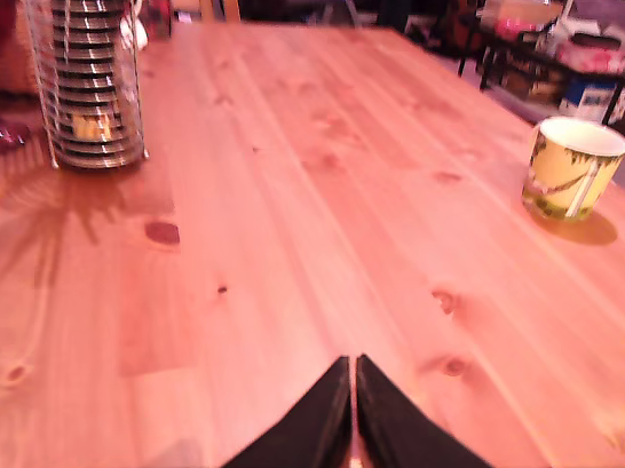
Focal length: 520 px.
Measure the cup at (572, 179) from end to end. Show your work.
Actual size ~ 10.7 cm
Endpoints: (564, 218), (585, 121)
Apparent size = sqrt((585 - 564)**2 + (218 - 121)**2) = 99 px
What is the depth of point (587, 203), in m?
0.517
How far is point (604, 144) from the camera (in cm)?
52.6
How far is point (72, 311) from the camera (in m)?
0.356
